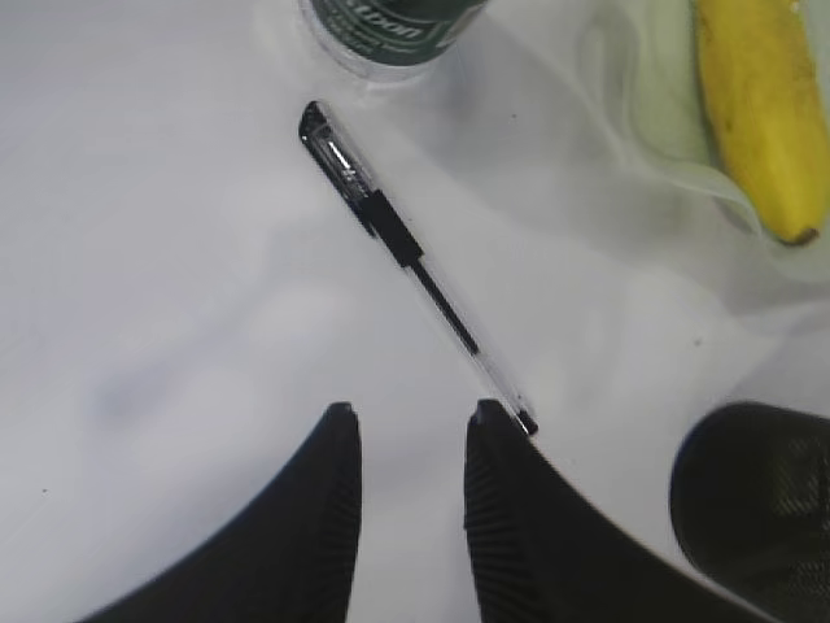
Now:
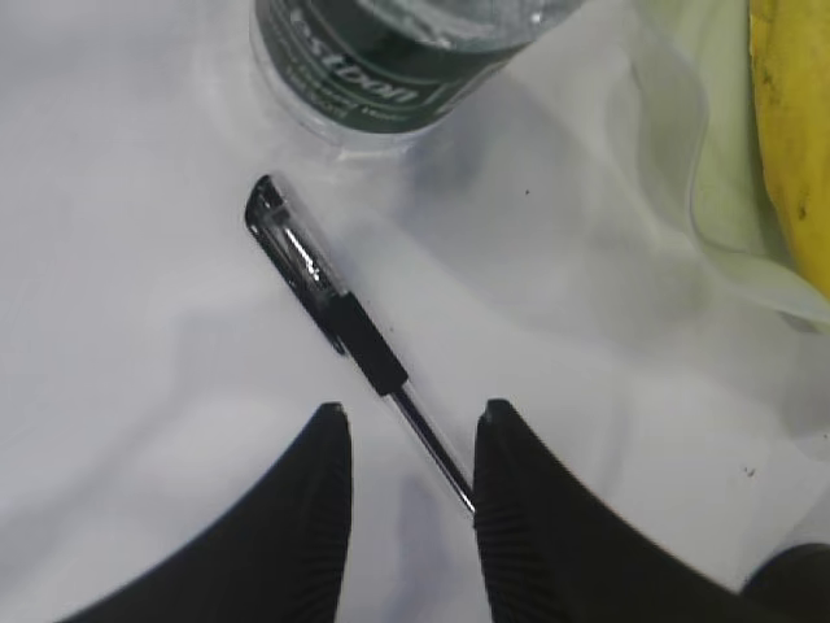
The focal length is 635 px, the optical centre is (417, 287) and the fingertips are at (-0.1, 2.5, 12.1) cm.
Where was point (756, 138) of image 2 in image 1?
[698, 68]
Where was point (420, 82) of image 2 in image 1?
[423, 22]
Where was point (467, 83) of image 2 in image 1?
[456, 22]
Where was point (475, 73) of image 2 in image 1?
[460, 13]
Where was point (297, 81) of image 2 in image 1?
[335, 26]
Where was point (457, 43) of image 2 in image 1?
out of view
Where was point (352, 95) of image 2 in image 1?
[375, 34]
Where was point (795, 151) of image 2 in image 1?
[724, 78]
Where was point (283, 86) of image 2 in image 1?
[324, 32]
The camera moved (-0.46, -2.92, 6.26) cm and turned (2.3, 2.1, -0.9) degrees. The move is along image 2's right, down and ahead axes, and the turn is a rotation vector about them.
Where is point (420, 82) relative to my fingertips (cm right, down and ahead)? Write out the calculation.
In image 1: (423, 22)
Lens distortion: small, but the parallax is too slight for a reliable depth
Depth ≈ 12.7 cm
Right of the camera = (x − centre x) × depth ÷ focal length = (420 − 417) × 12.7 ÷ 635 = 0.1 cm
Down from the camera = (y − centre y) × depth ÷ focal length = (82 − 287) × 12.7 ÷ 635 = -4.1 cm
Offset = (right, down, depth) − fingertips = (0.1, -4.1, 12.7) − (-0.1, 2.5, 12.1) = (0.2, -6.6, 0.6) cm
Between the fingers? no
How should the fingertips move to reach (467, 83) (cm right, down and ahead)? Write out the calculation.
In image 1: (456, 22)
Lens distortion: small
Corrected for the turn = (456, 22) rotated by (-2.3, -2.1, 0.9) degrees = (436, 52)
Shift in x = 436 − 467 = -31 px
Pixels from centre = 436 − 417 = 19 px
Depth = (focal length × move right − pixels from centre × move ahead) ÷ shift = (635 × (-0.46) − 19 × 6.26) ÷ (-31) = (-292.1 − 118.94) ÷ (-31) = -411.04 ÷ (-31) = 13.3 cm
Right of the camera = (x − centre x) × depth ÷ focal length = (467 − 417) × 13.3 ÷ 635 = 1.0 cm
Down from the camera = (y − centre y) × depth ÷ focal length = (83 − 287) × 13.3 ÷ 635 = -4.3 cm
Offset = (right, down, depth) − fingertips = (1.0, -4.3, 13.3) − (-0.1, 2.5, 12.1) = (1.1, -6.8, 1.2) cm
Between the fingers? no
